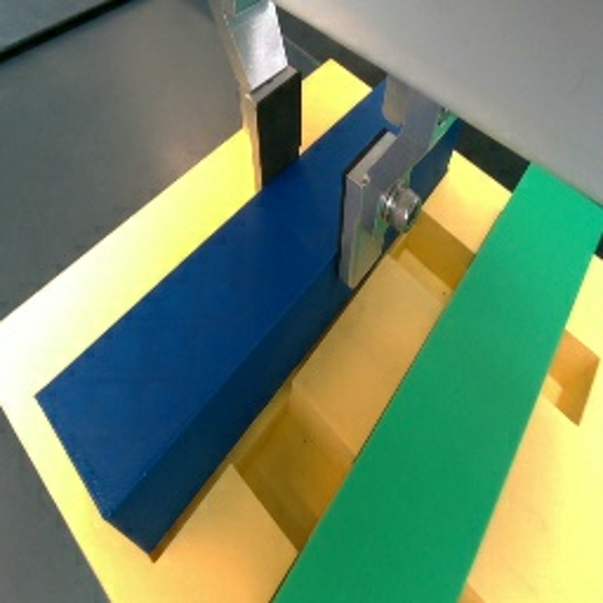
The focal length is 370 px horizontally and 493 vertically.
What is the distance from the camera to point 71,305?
0.500 feet

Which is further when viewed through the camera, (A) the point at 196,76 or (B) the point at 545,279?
(A) the point at 196,76

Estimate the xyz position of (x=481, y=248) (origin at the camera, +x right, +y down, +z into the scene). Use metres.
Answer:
(0.076, -0.016, 0.149)

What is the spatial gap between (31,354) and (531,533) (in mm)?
193

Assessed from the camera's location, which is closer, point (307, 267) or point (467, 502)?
point (467, 502)

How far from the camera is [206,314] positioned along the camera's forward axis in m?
0.129

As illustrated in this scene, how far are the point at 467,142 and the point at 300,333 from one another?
0.683 feet

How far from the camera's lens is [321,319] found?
0.510 ft

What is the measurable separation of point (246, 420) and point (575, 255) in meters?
0.144

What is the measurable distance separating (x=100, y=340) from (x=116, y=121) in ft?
0.675

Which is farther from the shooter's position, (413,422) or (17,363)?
(17,363)

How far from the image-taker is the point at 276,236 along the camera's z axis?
14.7 centimetres

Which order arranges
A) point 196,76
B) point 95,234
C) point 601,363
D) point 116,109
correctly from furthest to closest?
point 196,76 > point 116,109 > point 95,234 > point 601,363

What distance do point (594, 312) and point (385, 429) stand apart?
0.134 m

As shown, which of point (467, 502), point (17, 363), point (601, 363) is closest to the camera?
point (467, 502)

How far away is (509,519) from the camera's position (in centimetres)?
13.2

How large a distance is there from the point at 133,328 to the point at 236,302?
36 millimetres

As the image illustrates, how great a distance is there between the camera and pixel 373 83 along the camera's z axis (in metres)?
0.327

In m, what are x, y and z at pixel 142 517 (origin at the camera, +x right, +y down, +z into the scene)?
(-0.047, 0.050, 0.113)

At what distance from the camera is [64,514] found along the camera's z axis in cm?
12.0

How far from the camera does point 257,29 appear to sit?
0.138 metres

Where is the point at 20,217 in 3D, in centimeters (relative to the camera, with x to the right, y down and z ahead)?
(-17.7, -4.0, 23.4)

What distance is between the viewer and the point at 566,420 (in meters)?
0.150
